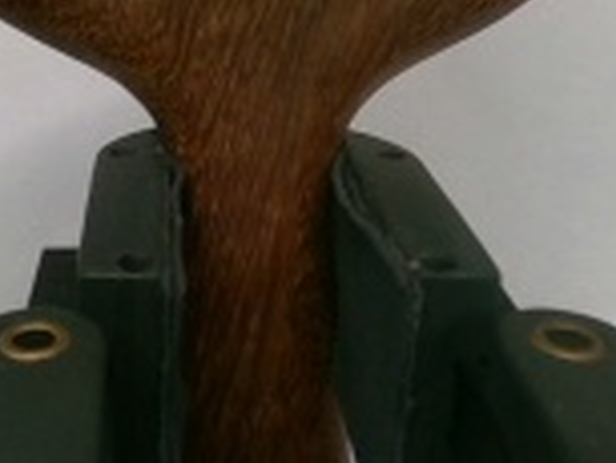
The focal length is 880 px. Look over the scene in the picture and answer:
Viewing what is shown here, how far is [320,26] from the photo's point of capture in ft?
0.277

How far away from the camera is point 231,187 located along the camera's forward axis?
0.087m

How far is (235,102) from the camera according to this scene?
0.085 m

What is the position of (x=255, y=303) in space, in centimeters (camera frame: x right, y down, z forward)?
(-0.5, 0.7, 8.8)

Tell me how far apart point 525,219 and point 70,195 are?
0.097 meters

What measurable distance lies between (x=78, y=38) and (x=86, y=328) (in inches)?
1.17

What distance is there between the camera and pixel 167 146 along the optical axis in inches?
3.44

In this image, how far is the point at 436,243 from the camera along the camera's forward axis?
0.261ft

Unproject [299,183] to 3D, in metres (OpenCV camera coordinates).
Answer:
(-0.001, -0.005, 0.088)

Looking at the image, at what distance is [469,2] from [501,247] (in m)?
0.105

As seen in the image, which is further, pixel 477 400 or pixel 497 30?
pixel 497 30

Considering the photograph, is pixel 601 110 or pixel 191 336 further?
pixel 601 110

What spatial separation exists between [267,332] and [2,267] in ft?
0.366

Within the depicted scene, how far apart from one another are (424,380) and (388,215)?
0.61 inches

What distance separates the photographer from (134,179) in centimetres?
8.8

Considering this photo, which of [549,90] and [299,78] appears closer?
[299,78]

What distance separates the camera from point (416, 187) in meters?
0.090

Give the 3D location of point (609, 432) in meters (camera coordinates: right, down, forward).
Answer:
(0.020, 0.013, 0.064)

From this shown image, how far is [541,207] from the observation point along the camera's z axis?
192mm

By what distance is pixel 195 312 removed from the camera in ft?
0.288

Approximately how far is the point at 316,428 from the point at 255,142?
29 mm
